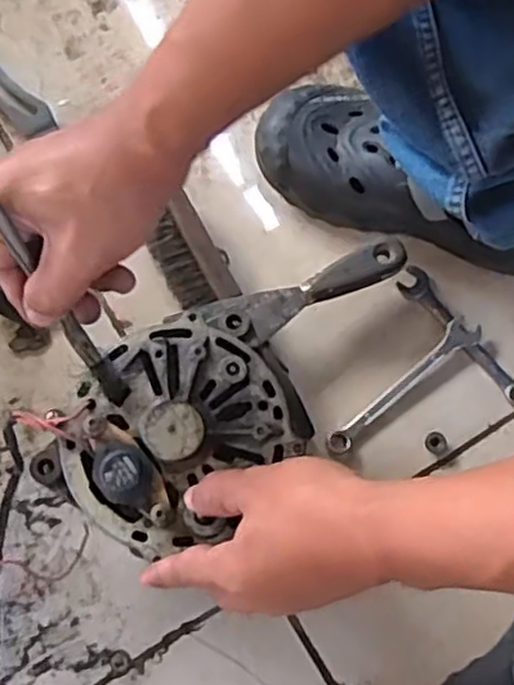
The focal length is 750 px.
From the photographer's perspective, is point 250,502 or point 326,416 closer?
point 250,502

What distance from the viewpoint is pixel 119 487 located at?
1.382 ft

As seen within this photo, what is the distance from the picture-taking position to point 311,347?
60.9 cm

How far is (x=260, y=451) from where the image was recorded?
0.439 m

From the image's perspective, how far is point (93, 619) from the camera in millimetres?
560

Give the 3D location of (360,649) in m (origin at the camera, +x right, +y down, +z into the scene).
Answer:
(0.078, 0.233, 0.565)

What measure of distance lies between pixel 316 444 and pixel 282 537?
24.5 centimetres

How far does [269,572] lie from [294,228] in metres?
0.364

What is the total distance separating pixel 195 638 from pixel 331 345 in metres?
0.249

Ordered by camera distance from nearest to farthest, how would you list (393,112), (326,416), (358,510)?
(358,510)
(393,112)
(326,416)

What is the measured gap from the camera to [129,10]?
0.696 m

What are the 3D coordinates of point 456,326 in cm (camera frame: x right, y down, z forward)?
(16.3, -1.3, 61.1)

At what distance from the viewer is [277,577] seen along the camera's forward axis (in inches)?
13.54

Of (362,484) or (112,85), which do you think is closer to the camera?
(362,484)

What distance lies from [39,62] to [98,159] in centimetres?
41.5

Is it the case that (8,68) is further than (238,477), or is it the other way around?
(8,68)

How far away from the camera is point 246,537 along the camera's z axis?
1.164 feet

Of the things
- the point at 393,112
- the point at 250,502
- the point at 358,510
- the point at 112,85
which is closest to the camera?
the point at 358,510

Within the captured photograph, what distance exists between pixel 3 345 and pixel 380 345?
0.310 m

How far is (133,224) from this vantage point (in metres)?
0.346

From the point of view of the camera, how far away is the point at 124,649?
0.554 metres

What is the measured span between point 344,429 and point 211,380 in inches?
6.98

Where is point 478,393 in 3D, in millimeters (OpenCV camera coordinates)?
(179, 41, 602)
